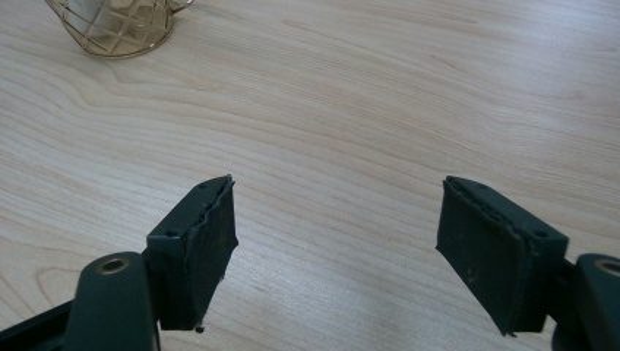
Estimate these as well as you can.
- the cup @ (117,29) camera distance: 21.2 cm
- depth at pixel (424,225): 15.4 cm
- Distance (pixel (151,209), the cup @ (117,29)): 13.6 cm
- pixel (65,269) / pixel (199,240) distance: 11.6 cm
